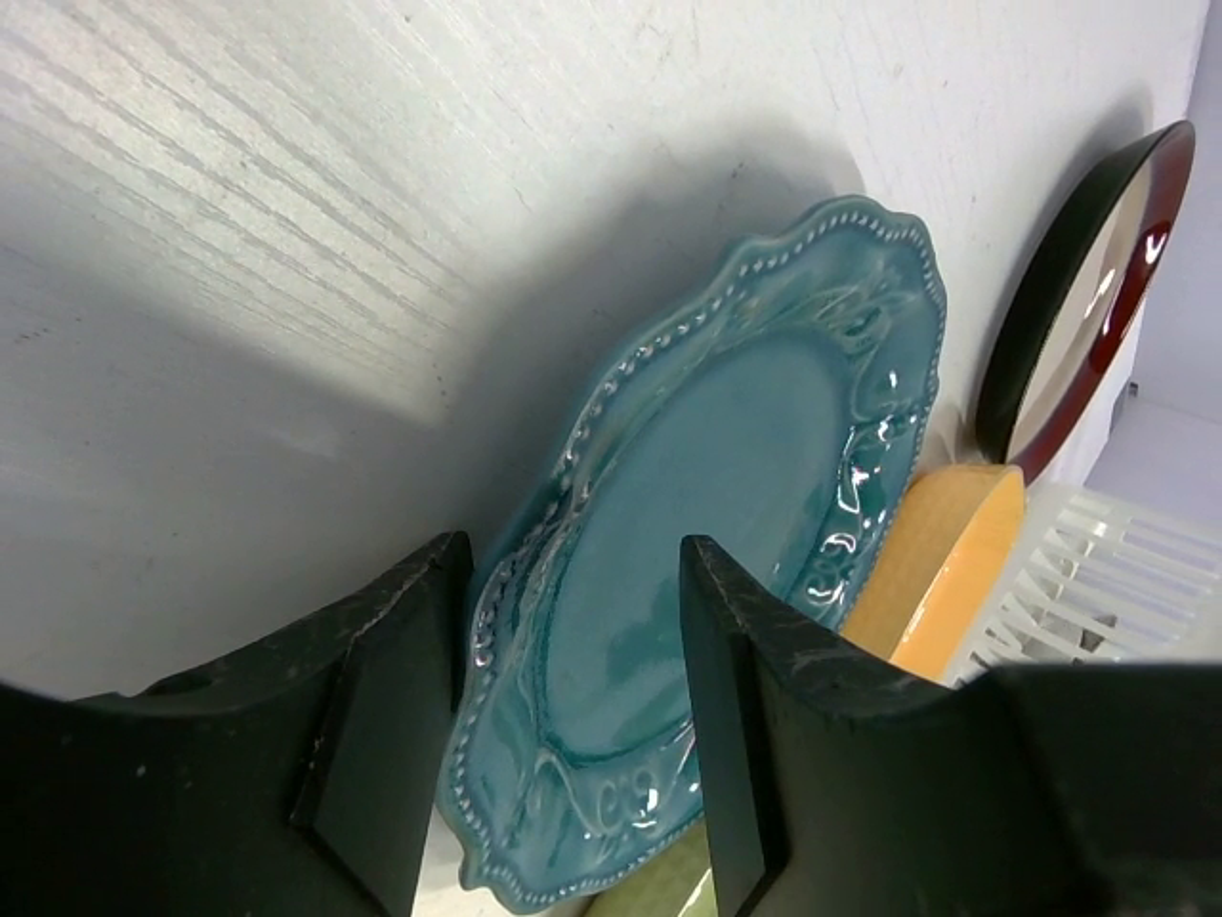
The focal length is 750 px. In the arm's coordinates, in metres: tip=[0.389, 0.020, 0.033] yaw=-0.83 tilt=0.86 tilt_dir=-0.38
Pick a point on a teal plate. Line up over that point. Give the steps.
Teal plate: at (757, 425)
Spot straight below the gripper: (510, 513)
Error right in the image ≈ 0.077 m
Error up in the image ≈ -0.004 m
Image right, in the arm's axes = (cos(yaw), sin(yaw)) = (cos(-0.83), sin(-0.83)) = (0.675, -0.738)
Image up, in the arm's axes = (-sin(yaw), cos(yaw)) = (0.738, 0.675)
Move = error right * image right + error up * image up = 0.077 * (0.675, -0.738) + (-0.004) * (0.738, 0.675) = (0.049, -0.060) m
Goal = tip + move = (0.389, 0.020) + (0.049, -0.060) = (0.438, -0.040) m
Distance to move = sqrt(0.049^2 + (-0.060)^2) = 0.077 m
Lined up to begin with (within 0.02 m)? 0.077 >= 0.02, so no
